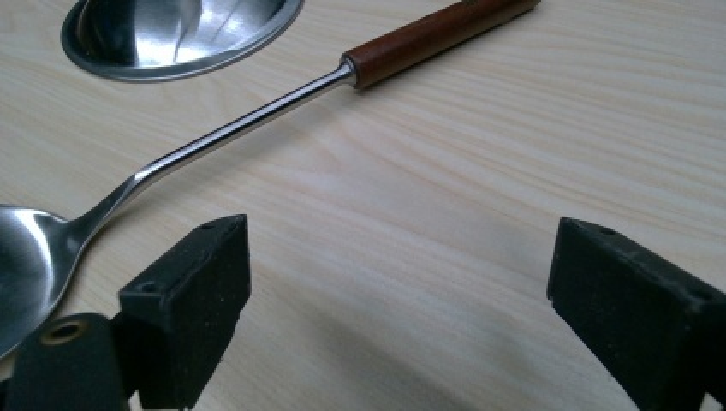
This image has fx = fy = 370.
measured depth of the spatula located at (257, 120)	0.157 m
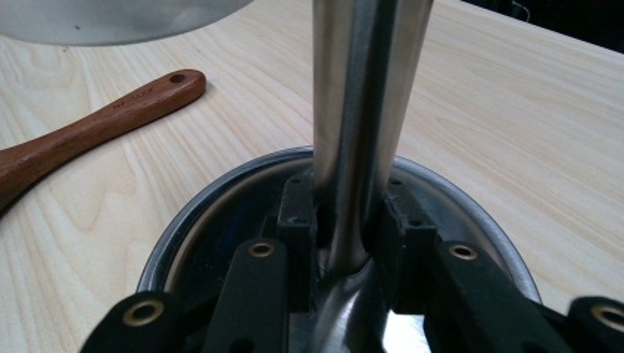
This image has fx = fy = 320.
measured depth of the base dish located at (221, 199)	0.144 m
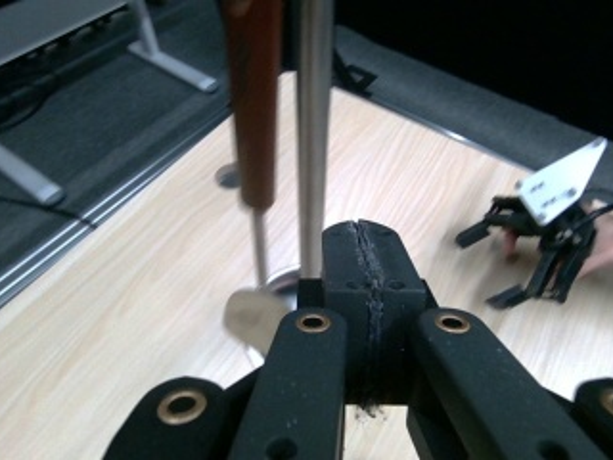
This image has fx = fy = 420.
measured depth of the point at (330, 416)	0.052 m
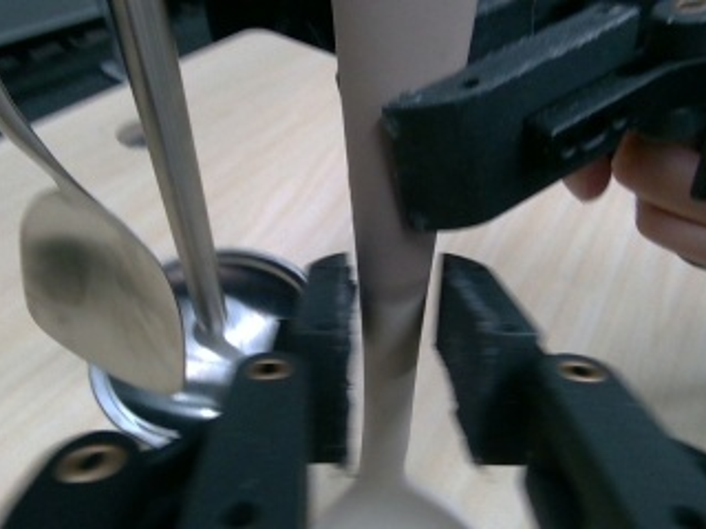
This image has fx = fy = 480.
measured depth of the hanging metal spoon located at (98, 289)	0.174 m
